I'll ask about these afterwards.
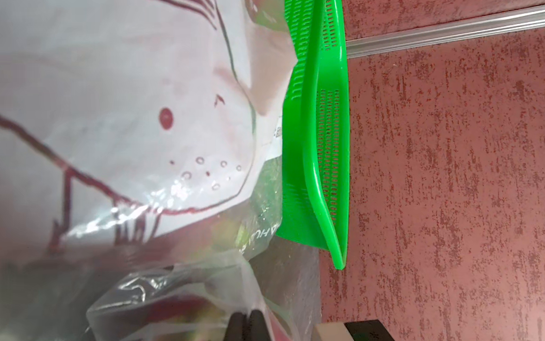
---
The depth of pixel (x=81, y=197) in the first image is 2.7 in.
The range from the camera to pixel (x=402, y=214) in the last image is 31.0 in.
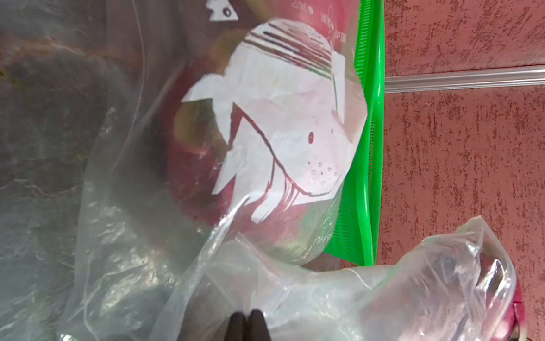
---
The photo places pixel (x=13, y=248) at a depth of 4.0 in.
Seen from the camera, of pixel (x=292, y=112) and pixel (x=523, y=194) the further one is pixel (x=523, y=194).
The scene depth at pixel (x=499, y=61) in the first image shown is 28.8 in.
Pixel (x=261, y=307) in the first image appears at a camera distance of 4.5 in.
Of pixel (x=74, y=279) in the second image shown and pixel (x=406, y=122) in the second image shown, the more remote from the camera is pixel (x=406, y=122) in the second image shown.
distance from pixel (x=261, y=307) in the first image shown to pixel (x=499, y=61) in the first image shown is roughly 33.4 in
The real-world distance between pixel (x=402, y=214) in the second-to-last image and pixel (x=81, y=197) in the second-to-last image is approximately 31.8 in.
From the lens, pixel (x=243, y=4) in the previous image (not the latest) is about 4.8 in away.
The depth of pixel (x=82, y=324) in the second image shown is 4.9 in.
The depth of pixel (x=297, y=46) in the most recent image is 4.9 in.
